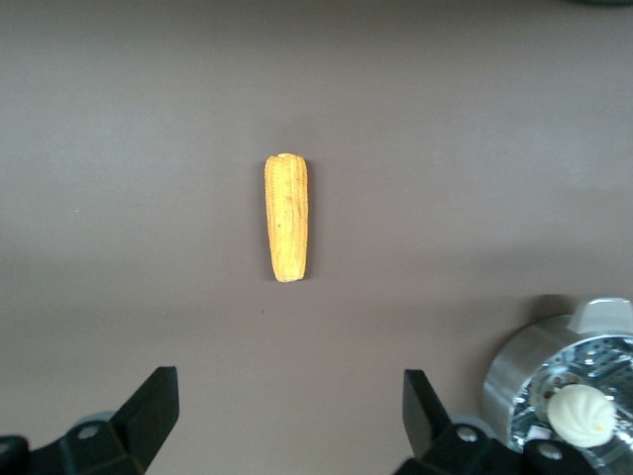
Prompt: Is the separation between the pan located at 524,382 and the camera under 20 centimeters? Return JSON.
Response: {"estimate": false}

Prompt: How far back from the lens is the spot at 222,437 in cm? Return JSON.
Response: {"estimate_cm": 54.2}

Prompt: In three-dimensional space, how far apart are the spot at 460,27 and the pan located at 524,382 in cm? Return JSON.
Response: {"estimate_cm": 44.1}

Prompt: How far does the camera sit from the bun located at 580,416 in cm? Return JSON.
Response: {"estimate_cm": 48.9}

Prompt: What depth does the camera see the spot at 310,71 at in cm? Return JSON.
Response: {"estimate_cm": 47.9}

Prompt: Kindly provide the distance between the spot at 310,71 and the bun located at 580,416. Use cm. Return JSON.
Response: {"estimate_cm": 56.3}

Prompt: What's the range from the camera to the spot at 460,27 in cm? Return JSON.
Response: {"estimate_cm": 47.3}

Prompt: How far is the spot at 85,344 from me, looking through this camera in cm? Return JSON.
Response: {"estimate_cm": 52.4}

